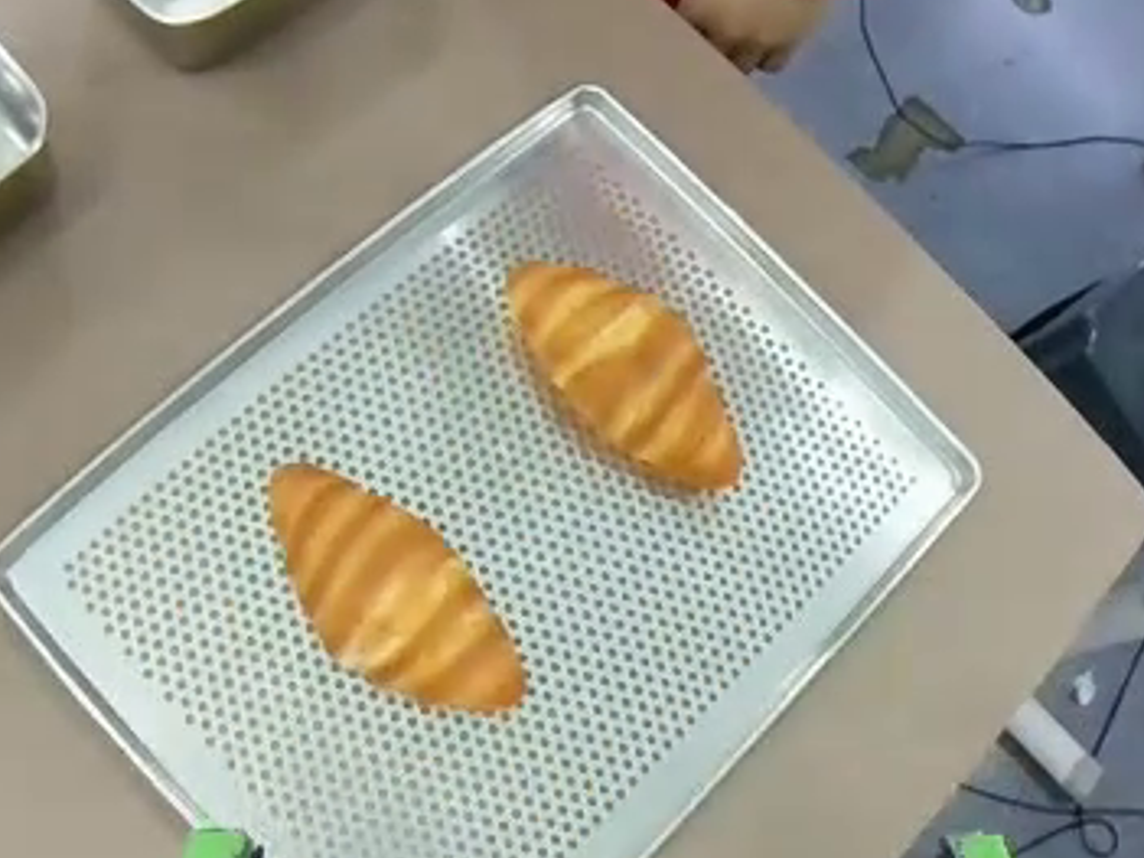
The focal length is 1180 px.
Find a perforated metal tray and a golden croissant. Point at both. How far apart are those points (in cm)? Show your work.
Perforated metal tray: at (444, 846), depth ~ 51.4 cm
Golden croissant: at (392, 601), depth ~ 49.0 cm
Gap across the image ~ 11.4 cm
Depth gap = 51.4 - 49.0 = 2.4 cm
Total distance = sqrt(gap across the image**2 + depth gap**2) = sqrt(11.4**2 + 2.4**2) = 11.6 cm
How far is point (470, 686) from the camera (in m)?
0.504
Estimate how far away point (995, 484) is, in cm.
61.9
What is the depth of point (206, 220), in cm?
56.5
